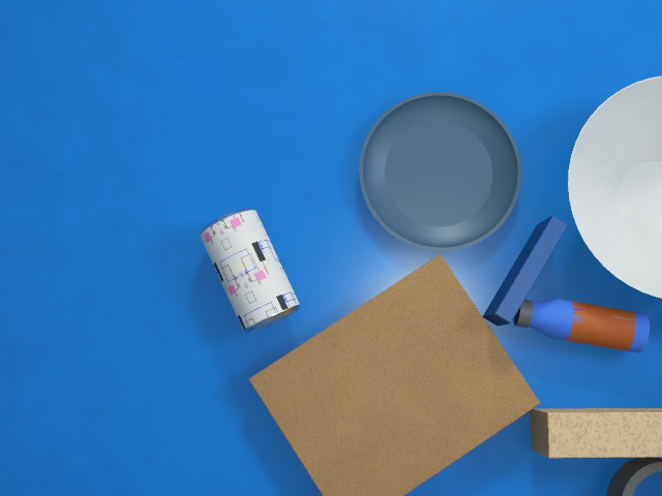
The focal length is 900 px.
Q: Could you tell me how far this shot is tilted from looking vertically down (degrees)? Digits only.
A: 7
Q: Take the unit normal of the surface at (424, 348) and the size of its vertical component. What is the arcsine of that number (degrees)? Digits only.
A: 90
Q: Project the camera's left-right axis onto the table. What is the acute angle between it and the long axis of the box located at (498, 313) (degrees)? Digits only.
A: 58
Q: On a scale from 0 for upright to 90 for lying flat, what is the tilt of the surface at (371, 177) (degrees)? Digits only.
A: 61
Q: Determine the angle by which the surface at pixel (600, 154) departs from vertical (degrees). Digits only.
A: 46
